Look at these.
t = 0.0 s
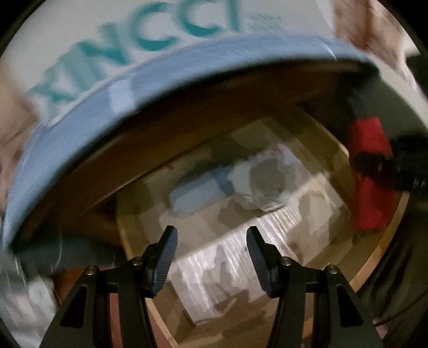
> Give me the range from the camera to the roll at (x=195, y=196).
0.237 m
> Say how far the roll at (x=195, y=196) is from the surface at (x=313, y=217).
0.194 m
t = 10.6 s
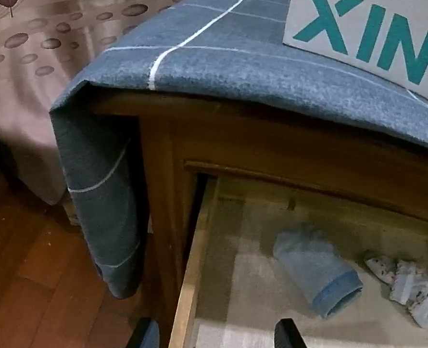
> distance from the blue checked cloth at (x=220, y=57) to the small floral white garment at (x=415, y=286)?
0.315 m
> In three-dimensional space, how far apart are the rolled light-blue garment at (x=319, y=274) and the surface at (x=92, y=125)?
0.233 m
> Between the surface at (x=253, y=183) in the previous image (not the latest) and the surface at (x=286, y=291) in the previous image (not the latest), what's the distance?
0.182 m
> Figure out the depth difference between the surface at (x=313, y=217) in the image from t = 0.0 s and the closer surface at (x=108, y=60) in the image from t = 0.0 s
0.158 m
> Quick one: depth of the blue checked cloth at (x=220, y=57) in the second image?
0.112 m
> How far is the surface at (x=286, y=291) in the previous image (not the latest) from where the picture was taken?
0.051 m
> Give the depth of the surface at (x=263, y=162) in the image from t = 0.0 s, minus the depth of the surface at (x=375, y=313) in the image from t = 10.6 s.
-0.035 m
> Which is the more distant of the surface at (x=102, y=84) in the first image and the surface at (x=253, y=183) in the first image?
the surface at (x=253, y=183) in the first image
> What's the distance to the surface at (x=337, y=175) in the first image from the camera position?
0.233 m
